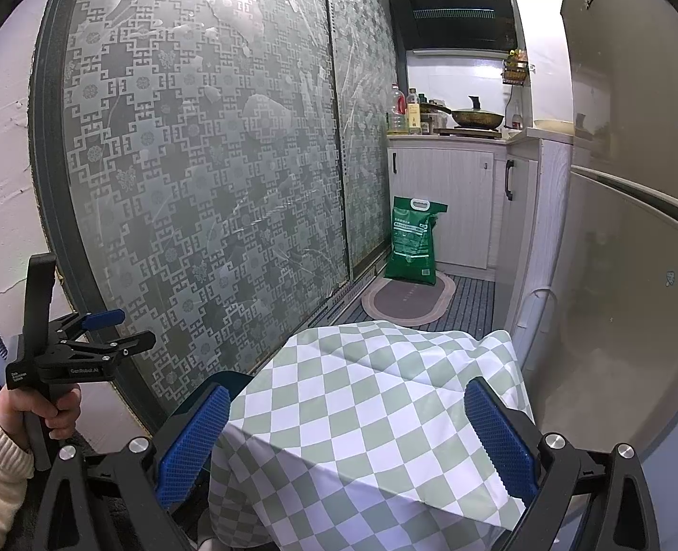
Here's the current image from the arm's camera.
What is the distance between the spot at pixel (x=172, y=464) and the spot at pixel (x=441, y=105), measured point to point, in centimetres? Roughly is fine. Approximately 182 centimeters
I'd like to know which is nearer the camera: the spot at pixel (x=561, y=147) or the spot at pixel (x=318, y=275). The spot at pixel (x=561, y=147)
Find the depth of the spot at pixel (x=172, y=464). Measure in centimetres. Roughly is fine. Approximately 6 centimeters
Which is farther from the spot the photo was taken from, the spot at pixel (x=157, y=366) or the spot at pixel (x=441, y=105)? The spot at pixel (x=441, y=105)
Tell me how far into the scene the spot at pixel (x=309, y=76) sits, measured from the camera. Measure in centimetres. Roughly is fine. Approximately 78 centimeters
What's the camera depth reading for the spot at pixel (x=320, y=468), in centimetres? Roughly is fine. Approximately 20 centimeters
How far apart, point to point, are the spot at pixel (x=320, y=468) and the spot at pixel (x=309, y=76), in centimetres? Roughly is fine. Approximately 100 centimeters
